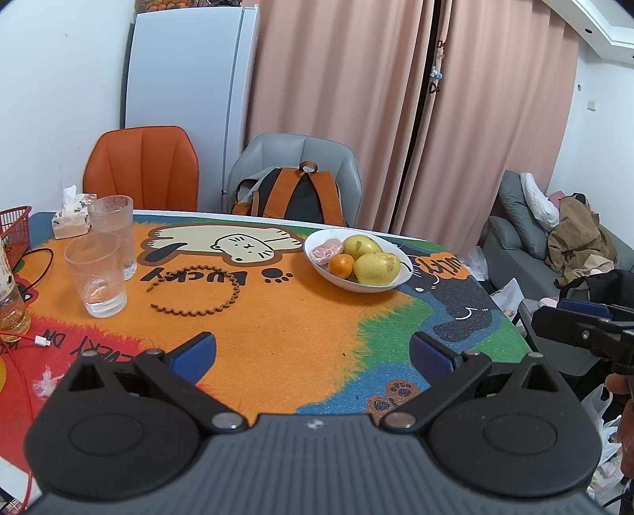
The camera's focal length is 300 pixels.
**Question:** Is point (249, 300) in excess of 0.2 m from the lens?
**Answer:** Yes.

